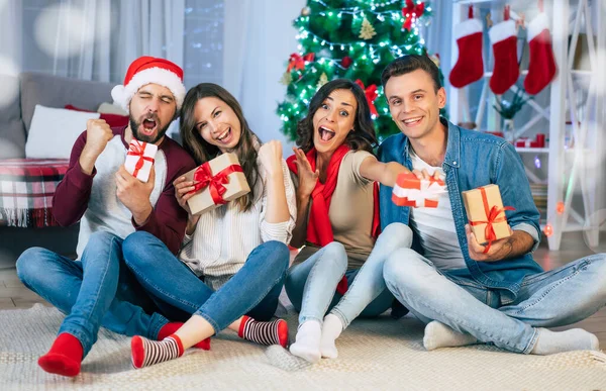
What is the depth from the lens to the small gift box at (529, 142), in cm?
423.0
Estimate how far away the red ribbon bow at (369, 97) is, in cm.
372.9
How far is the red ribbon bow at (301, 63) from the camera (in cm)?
392.8
